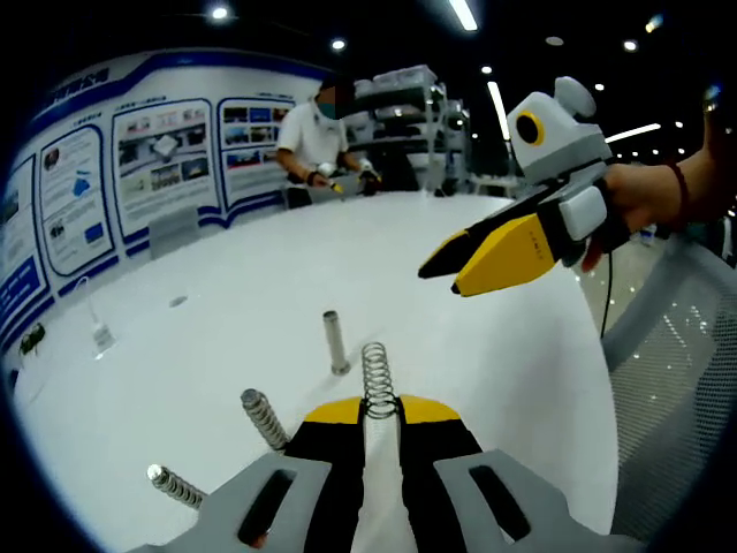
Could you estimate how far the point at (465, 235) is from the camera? 165 millimetres.
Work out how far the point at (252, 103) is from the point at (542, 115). 2663 millimetres.
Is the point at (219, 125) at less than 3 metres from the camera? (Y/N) Y.
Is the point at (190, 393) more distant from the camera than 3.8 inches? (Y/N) Y.
